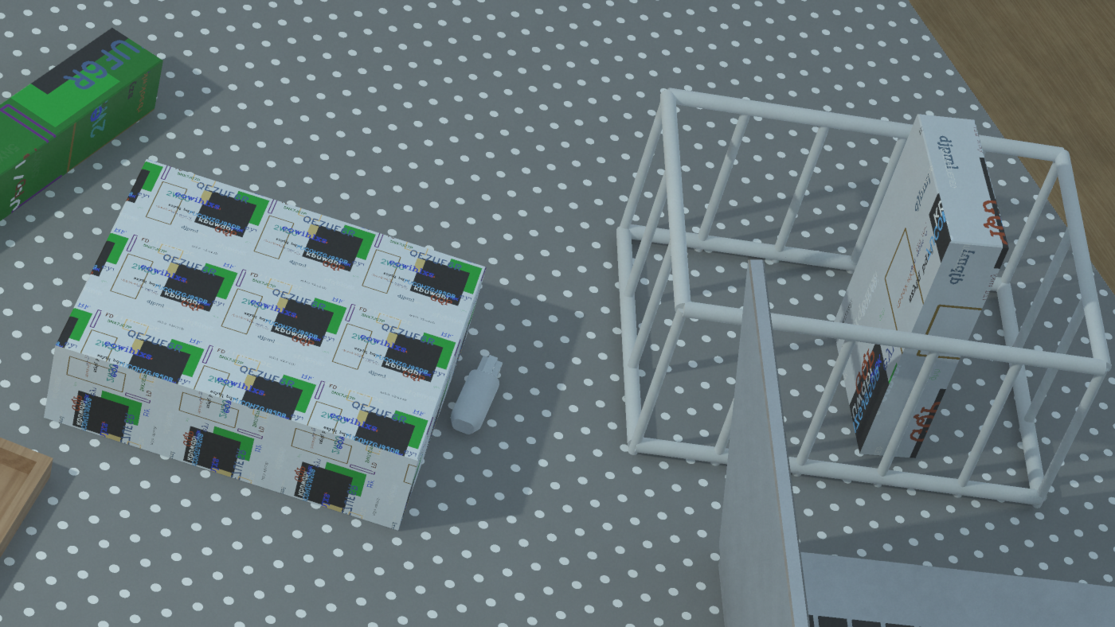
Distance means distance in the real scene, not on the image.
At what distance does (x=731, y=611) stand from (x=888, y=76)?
0.516 metres

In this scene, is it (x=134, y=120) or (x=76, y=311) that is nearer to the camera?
(x=76, y=311)

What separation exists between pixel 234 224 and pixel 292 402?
0.436 feet

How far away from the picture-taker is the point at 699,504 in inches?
70.78

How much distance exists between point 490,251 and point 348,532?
9.64 inches

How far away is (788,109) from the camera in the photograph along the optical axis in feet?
6.117

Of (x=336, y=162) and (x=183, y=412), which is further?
(x=336, y=162)

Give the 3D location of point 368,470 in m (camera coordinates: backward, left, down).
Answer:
(-1.709, 0.100, 0.083)

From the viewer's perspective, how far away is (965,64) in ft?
11.707

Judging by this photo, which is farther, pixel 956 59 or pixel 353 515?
pixel 956 59

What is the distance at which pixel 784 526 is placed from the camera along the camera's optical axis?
1.489 metres

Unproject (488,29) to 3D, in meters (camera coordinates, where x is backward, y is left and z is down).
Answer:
(-2.045, 0.044, -0.180)

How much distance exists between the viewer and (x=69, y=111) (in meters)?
1.848

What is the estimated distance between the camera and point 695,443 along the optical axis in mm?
1830

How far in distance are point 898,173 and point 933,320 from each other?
9.7 centimetres

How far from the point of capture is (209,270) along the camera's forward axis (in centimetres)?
175.8

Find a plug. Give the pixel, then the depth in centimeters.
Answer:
(476, 396), 180.0 centimeters

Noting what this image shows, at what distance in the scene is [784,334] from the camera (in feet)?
6.262
